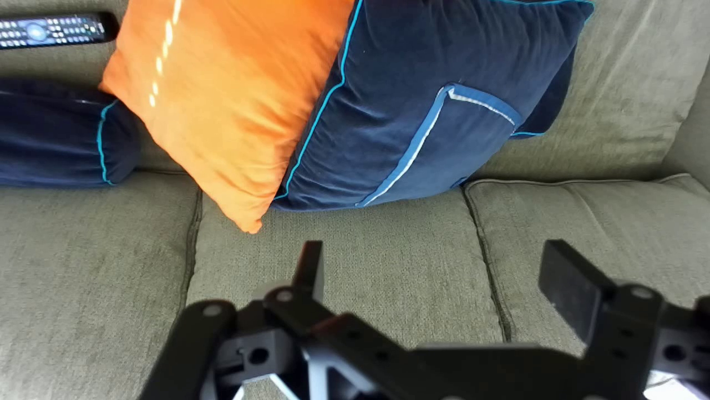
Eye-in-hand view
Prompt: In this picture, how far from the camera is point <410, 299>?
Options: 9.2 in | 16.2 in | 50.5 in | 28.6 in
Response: 28.6 in

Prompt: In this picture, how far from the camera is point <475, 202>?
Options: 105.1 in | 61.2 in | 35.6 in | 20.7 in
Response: 35.6 in

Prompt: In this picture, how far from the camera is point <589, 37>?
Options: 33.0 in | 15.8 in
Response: 33.0 in

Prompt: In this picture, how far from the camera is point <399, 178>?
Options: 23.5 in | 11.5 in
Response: 23.5 in

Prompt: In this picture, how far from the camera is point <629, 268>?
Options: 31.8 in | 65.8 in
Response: 31.8 in

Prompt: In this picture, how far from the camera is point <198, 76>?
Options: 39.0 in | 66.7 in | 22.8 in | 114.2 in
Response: 22.8 in

